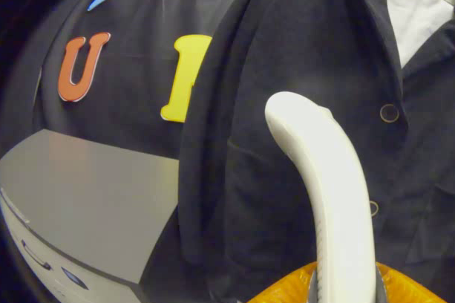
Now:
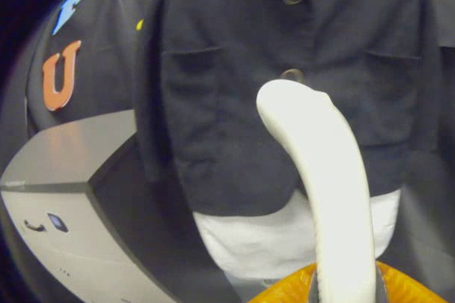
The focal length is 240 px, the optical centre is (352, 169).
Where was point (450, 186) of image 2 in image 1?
[451, 274]
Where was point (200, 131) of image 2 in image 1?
[264, 244]
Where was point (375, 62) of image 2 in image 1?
[439, 196]
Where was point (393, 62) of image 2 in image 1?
[453, 194]
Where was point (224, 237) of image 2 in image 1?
out of view
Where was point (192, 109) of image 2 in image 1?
[259, 222]
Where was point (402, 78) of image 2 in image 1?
out of view
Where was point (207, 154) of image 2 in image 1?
[266, 264]
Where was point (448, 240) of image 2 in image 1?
out of view
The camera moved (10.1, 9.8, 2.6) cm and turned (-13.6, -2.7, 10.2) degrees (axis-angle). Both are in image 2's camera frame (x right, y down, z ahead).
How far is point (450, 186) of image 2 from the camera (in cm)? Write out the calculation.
Same point in image 1: (451, 274)
Lens distortion: too large to triangulate
Estimated depth ≈ 63.6 cm
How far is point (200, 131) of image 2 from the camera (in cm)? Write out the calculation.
Same point in image 1: (264, 244)
Lens distortion: too large to triangulate
Estimated depth ≈ 22.5 cm
